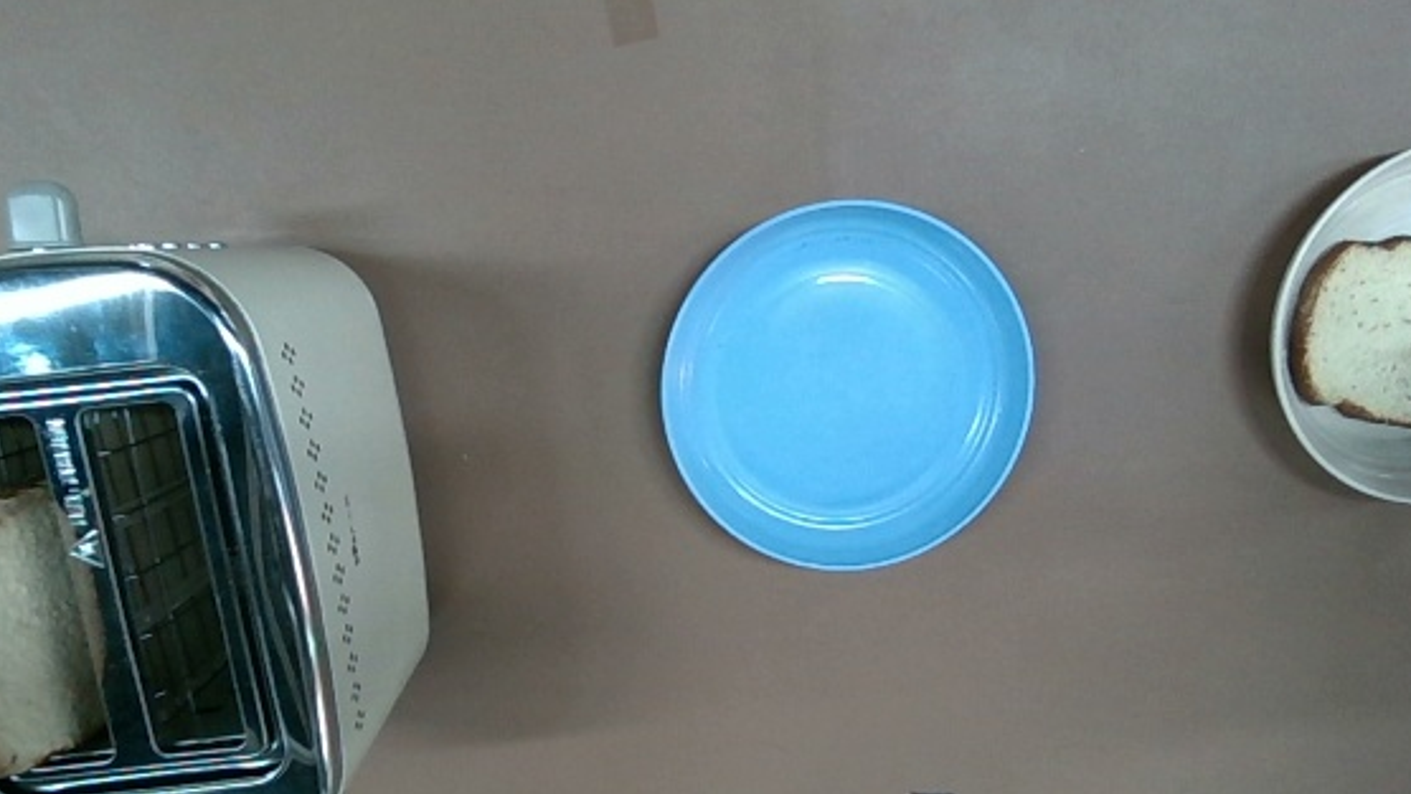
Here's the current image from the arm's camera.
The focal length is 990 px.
1. Between saying the toaster is on the photo's right and saying it is on the photo's left, which is accurate, the first or the second?
the second
2. If the hand sits mid-frame, which side of it, right or left, has less room to spare because of the toaster?
left
